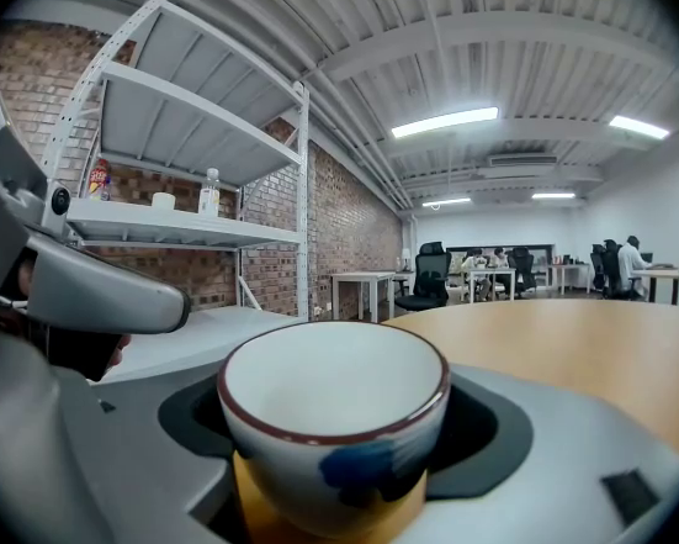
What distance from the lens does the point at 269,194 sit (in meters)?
1.354

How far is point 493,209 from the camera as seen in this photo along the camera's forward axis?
3.430 metres

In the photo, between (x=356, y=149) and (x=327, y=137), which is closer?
(x=327, y=137)

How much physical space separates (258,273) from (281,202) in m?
0.628

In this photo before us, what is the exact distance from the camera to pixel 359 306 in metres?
2.713

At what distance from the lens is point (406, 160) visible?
3.064 m

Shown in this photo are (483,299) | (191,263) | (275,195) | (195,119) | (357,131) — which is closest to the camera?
(195,119)

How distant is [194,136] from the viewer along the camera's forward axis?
1.709 ft

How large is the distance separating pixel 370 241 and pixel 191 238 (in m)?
2.809

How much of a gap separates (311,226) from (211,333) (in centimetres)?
141.2

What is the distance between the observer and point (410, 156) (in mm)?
2870

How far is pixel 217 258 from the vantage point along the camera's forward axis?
103.4 centimetres

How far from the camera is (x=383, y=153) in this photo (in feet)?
8.421

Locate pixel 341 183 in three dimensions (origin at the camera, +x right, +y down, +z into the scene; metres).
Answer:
(0.036, -1.191, 2.339)

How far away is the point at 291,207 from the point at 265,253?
50.5cm

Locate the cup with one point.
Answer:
(330, 445)

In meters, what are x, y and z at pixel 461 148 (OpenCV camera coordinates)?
(2.064, -2.056, 2.440)

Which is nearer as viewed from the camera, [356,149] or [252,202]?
[252,202]
